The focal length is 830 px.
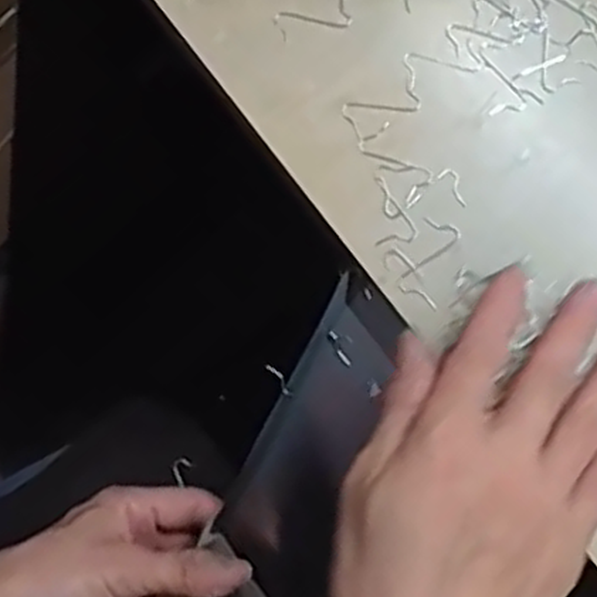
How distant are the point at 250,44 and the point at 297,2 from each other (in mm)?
31

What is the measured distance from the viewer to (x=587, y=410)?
12.58 inches

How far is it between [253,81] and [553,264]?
154 mm

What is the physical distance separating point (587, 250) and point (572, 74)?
83 mm

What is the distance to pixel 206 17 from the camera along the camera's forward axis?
14.78 inches

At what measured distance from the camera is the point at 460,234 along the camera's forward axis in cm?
35.0

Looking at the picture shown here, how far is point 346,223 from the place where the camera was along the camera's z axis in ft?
1.17

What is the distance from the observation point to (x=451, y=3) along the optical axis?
37.0 cm

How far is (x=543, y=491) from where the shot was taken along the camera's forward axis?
308 mm

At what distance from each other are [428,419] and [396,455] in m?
0.02

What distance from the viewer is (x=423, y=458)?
29.8cm

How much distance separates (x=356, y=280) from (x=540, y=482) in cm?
11.1

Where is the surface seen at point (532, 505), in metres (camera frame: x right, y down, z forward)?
(0.083, 0.072, 0.303)

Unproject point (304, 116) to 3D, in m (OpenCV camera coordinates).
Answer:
(0.003, -0.080, 0.361)

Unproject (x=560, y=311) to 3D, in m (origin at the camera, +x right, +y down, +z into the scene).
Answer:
(0.107, 0.005, 0.334)

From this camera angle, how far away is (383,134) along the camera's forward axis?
1.178 feet

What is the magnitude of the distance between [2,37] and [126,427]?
0.26 meters

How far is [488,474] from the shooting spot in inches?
11.72
